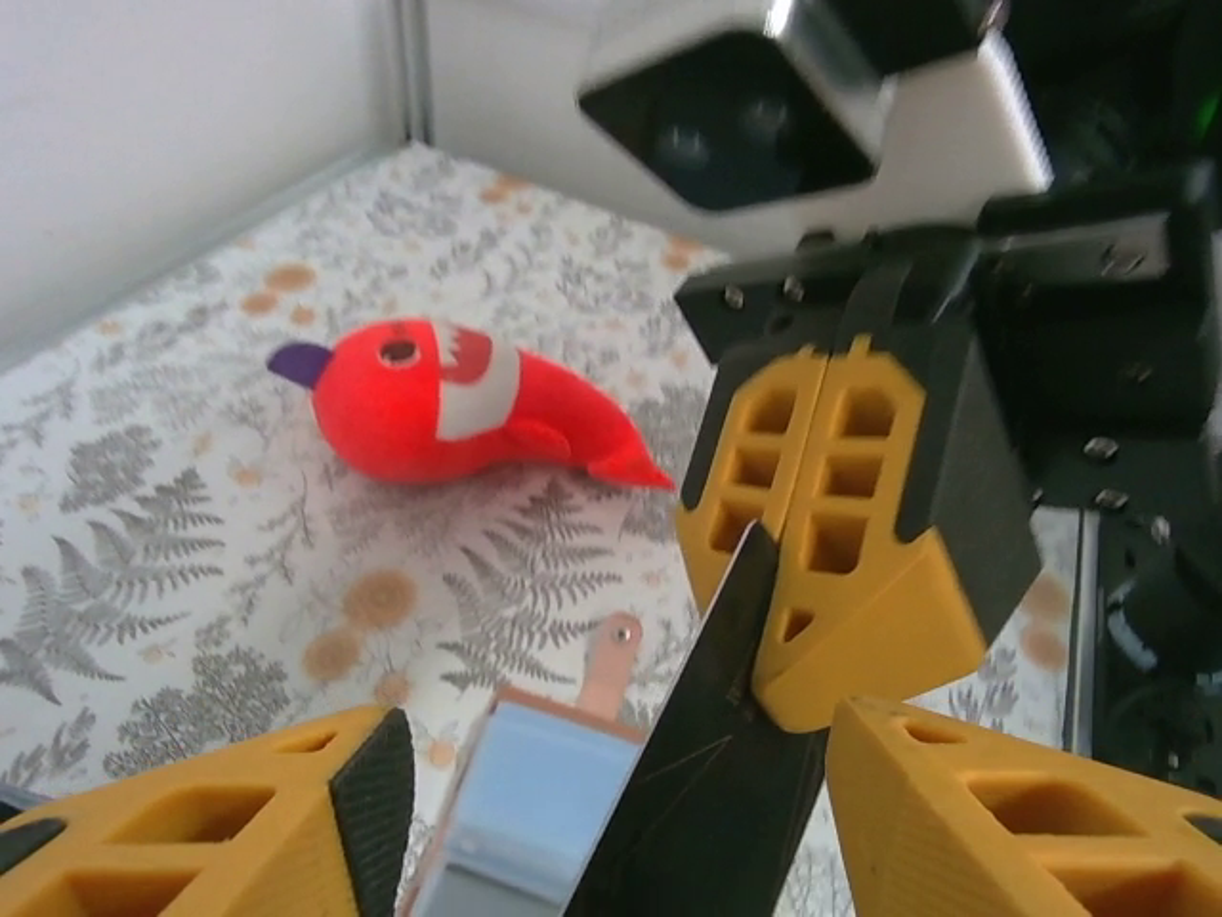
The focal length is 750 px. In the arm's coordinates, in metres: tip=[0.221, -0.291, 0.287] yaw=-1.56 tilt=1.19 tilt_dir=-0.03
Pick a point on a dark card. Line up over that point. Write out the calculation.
Dark card: at (716, 765)
Spot straight below the gripper: (606, 790)
Error right in the picture ≈ 0.018 m
Error up in the picture ≈ 0.007 m
Picture right, in the arm's axes = (cos(yaw), sin(yaw)) = (cos(-1.56), sin(-1.56)) = (0.011, -1.000)
Picture up, in the arm's axes = (-sin(yaw), cos(yaw)) = (1.000, 0.011)
Move = error right × picture right + error up × picture up = 0.018 × (0.011, -1.000) + 0.007 × (1.000, 0.011) = (0.007, -0.018) m
Target = tip + move = (0.221, -0.291) + (0.007, -0.018) = (0.228, -0.309) m
Length of the move = √(0.007² + (-0.018)²) = 0.019 m
Lined up to begin with (within 0.02 m)? 0.019 < 0.02, so yes
